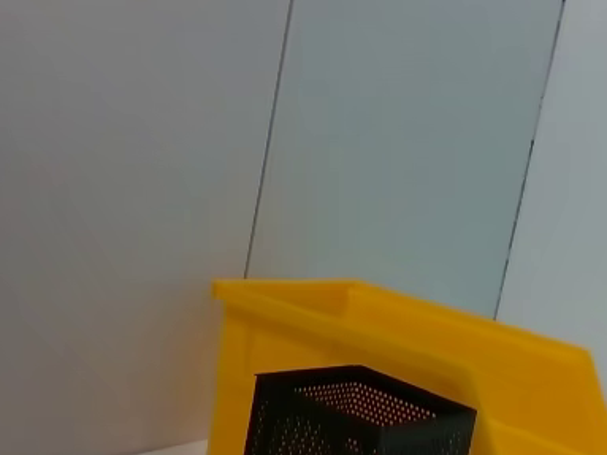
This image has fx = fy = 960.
How far away from the viewer does point x=339, y=189 sit? Tell me briefly. Looking through the camera, point x=339, y=189 is about 726 millimeters away.
Camera-to-point x=268, y=409 range? Tell me briefly. The depth at point x=268, y=409 is 416 millimeters.
What's farther from the viewpoint: point x=598, y=430 or point x=433, y=359? Use a full sentence. Between point x=598, y=430 and point x=433, y=359, the one lying at greater depth is point x=598, y=430.
